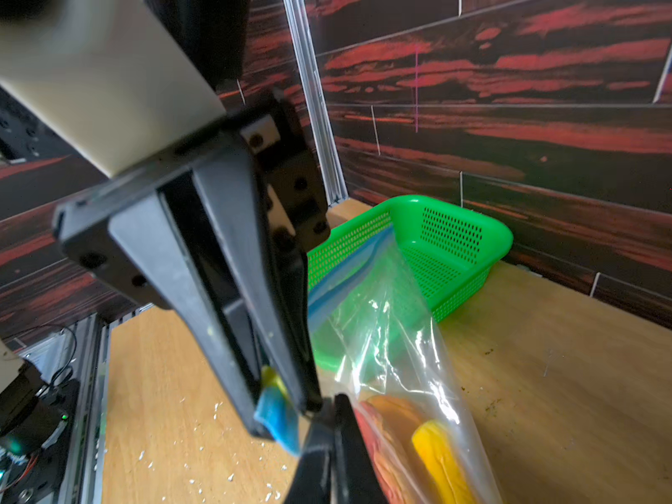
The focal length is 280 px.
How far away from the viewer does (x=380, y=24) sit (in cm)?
52.1

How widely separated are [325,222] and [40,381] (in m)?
0.56

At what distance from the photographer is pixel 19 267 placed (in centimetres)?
58.3

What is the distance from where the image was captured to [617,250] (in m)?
0.39

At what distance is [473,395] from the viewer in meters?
0.37

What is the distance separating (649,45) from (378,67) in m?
0.40

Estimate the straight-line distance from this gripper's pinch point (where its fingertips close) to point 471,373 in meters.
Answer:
0.37

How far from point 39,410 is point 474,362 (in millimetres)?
650

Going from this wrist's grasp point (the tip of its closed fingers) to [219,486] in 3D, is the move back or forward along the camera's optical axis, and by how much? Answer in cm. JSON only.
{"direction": "forward", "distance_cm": 25.1}

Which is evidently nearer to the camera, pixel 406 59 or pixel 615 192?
pixel 615 192

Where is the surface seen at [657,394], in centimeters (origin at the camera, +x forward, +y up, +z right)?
(33.1, -14.9, 36.0)

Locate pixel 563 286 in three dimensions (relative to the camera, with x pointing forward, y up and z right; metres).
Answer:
(0.467, -0.052, 0.363)

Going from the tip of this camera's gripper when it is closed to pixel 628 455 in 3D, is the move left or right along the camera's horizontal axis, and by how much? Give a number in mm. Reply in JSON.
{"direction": "right", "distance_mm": 296}

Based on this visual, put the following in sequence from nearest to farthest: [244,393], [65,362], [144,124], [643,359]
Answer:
[244,393]
[144,124]
[643,359]
[65,362]

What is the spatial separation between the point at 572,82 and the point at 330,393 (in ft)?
1.42

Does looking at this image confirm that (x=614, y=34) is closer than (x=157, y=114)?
No

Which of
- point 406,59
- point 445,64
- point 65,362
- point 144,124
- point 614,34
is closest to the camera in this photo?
point 144,124

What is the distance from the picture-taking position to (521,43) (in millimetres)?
367

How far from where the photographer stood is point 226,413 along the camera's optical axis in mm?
421

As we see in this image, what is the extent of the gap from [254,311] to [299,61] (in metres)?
0.83

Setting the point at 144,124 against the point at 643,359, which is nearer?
the point at 144,124

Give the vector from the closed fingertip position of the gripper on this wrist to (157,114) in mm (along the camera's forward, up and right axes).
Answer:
(2, 96, -61)

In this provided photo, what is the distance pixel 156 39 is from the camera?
7.9 centimetres

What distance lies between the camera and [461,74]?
44.6cm

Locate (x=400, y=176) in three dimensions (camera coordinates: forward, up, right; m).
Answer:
(0.676, 0.168, 0.152)

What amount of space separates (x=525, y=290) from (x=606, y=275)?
0.327 feet

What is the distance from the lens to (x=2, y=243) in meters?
0.56
